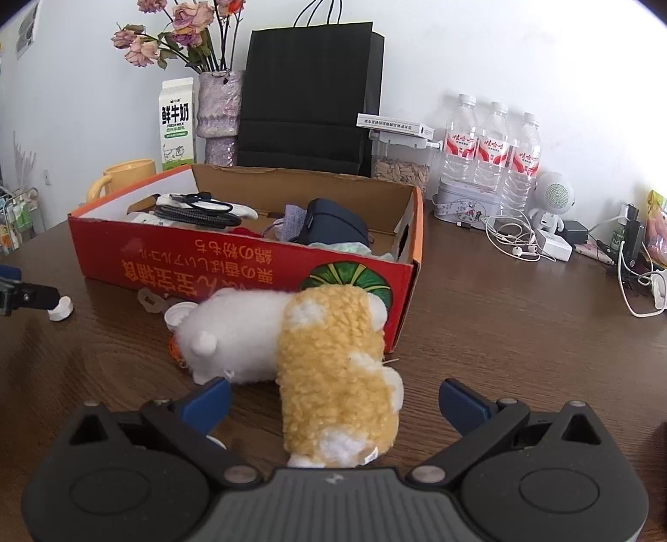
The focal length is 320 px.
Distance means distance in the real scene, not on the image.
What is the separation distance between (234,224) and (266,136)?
34.2cm

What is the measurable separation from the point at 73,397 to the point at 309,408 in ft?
0.546

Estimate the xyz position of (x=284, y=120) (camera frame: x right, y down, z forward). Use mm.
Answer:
(-91, -284, 549)

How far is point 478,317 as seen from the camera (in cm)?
26.8

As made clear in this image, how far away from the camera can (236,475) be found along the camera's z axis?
52mm

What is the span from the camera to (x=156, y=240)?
21.5cm

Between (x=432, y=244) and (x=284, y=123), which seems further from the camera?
(x=284, y=123)

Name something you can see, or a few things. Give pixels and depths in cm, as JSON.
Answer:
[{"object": "plush", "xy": [331, 360], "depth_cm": 13.2}]

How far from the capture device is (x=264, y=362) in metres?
0.157

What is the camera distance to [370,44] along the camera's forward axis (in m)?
0.431

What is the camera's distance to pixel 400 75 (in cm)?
53.9

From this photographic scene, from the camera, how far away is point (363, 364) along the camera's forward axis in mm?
132

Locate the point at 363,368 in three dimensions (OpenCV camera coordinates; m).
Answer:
(0.013, 0.041, 0.130)

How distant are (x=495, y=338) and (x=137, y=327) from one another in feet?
0.959

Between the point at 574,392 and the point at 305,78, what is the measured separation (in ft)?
1.949

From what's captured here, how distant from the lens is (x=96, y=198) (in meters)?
0.383

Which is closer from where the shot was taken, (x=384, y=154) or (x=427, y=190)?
(x=384, y=154)

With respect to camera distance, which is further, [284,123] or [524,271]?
[284,123]
